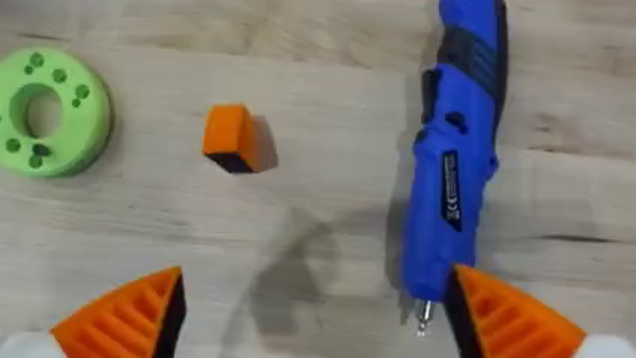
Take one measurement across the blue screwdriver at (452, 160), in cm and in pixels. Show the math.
Physical size ≈ 5.5 cm
Edge pixels: (413, 155), (497, 166)
Size in the image = sqrt((497 - 413)^2 + (166 - 155)^2) = 85 px
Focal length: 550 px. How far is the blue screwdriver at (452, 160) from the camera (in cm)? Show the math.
Distance from the camera = focal length * physical size / size in the image = 550 * 5.5 / 85 = 35.6 cm
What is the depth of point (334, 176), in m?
0.392
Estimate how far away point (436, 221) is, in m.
0.347
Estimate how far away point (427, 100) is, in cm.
36.6
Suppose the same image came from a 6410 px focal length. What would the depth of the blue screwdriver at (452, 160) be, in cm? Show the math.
Distance from the camera = focal length * physical size / size in the image = 6410 * 5.5 / 85 = 414.8 cm
